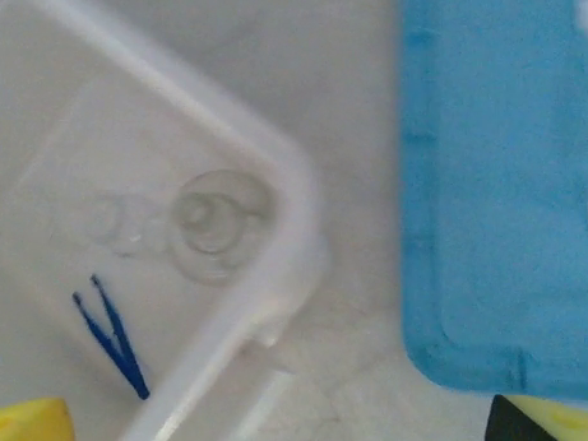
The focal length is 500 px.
Camera view: the blue lid near (533,181) left or right of the gripper? -> right
How far forward until the jaws are level with the blue lid near (533,181) in cm? -> 22.8
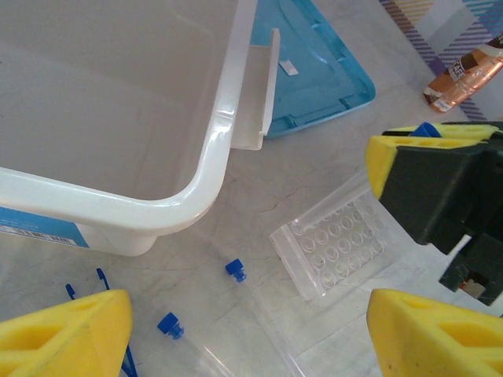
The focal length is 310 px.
Camera view: the white bin near (119,204) left or right of the gripper? -> left
How far forward until the jaws are level with the white bin near (119,204) in cm? -> 3.9
